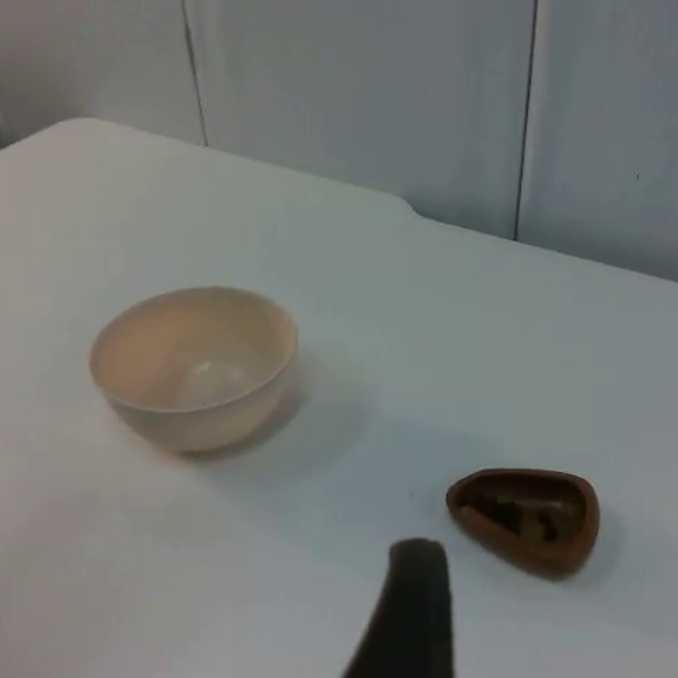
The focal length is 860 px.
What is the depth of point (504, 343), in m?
0.705
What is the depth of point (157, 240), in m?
0.851
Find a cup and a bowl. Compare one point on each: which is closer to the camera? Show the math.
Cup: at (524, 519), depth ≈ 54.2 cm
Bowl: at (195, 365), depth ≈ 66.9 cm
Compare the depths: 54.2 < 66.9
Closer to the camera: cup
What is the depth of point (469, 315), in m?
0.739
